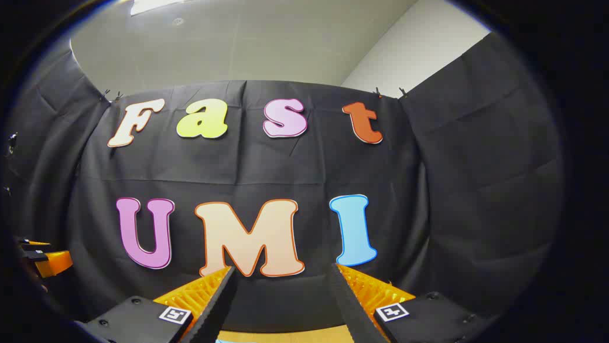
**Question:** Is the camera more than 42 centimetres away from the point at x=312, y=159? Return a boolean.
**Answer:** true

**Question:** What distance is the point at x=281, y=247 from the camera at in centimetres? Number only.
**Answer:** 57.3

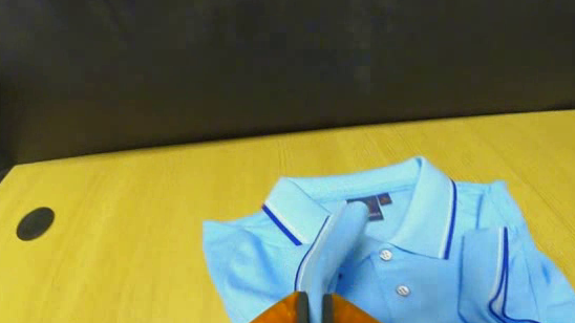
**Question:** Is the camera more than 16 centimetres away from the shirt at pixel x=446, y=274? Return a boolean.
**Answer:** true

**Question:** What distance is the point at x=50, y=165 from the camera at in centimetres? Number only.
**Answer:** 37.7

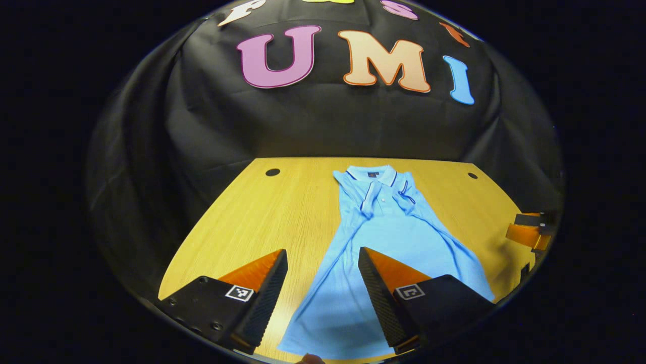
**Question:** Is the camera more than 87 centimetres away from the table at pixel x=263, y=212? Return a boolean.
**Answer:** false

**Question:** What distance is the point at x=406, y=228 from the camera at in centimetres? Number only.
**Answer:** 28.6

